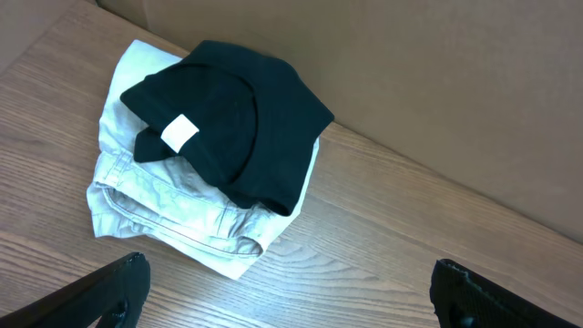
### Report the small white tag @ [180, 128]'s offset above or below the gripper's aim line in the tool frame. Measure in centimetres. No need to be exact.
3 down

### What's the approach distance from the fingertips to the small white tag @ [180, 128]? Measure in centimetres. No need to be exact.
23

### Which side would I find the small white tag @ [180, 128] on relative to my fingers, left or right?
left

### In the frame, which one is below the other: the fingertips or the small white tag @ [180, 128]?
the fingertips

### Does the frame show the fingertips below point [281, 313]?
no

